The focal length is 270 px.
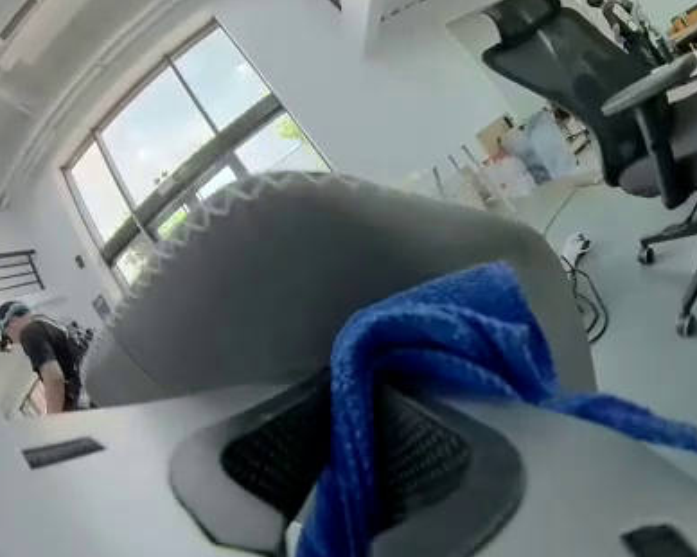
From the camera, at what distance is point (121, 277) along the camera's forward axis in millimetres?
3379

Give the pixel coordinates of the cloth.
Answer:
[441,358]

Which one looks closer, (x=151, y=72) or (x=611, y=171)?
(x=611, y=171)

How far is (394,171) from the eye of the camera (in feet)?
9.38

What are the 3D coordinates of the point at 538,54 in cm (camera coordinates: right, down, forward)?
(61.7, -70.3, 58.4)

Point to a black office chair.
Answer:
(665, 132)

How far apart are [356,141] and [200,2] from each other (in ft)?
9.68

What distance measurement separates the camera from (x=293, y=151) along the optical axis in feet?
10.08

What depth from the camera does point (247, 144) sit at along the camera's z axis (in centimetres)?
304.0

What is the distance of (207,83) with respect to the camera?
9.222ft

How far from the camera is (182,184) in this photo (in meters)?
3.12

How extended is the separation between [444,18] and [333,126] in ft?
6.95

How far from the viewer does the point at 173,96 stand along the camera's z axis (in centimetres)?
284.1

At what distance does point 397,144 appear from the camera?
279.3 centimetres

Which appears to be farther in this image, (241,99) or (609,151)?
(241,99)

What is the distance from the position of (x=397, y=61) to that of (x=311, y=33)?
1.11 m

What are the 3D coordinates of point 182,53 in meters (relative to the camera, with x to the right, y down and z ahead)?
(-2.370, -3.008, 2.667)

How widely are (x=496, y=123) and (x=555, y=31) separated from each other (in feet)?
8.58

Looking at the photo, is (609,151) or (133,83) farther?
(133,83)
